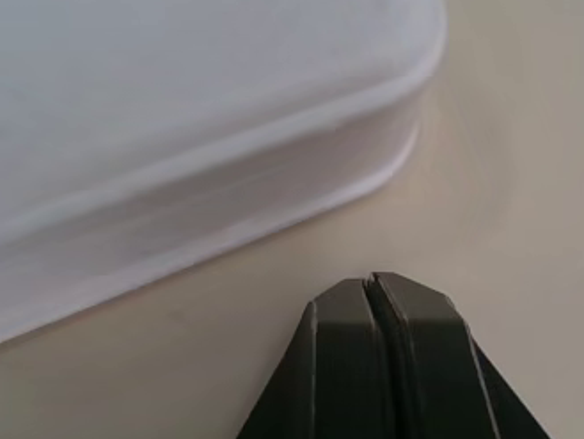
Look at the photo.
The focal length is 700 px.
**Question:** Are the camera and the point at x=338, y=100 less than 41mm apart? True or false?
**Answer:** false

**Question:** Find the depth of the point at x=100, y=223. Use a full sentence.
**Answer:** The distance from the camera to the point at x=100, y=223 comes out to 83mm.

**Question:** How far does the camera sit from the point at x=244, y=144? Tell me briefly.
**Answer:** The camera is separated from the point at x=244, y=144 by 83mm.

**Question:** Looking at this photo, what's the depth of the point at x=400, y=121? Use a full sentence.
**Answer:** Looking through the camera, the point at x=400, y=121 is about 99mm away.

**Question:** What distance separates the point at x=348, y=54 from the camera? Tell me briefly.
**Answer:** The scene depth at the point at x=348, y=54 is 90mm.

